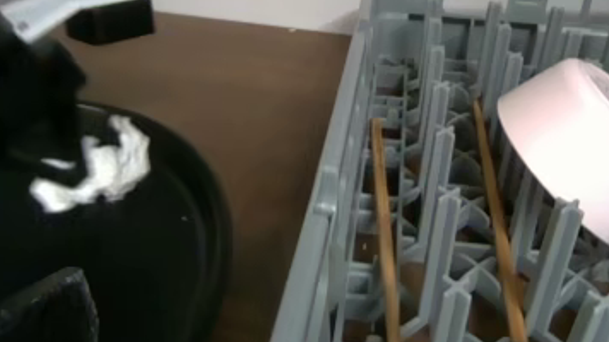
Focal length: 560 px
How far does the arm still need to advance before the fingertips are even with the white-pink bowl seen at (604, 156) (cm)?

approx. 16.8 centimetres

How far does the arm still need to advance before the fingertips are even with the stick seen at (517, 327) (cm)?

approx. 13.3 centimetres

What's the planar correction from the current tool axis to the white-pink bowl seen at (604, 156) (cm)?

12.4 centimetres right / 7.1 centimetres down

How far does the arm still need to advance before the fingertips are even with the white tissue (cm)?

approx. 24.6 centimetres

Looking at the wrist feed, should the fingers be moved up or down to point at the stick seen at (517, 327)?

down

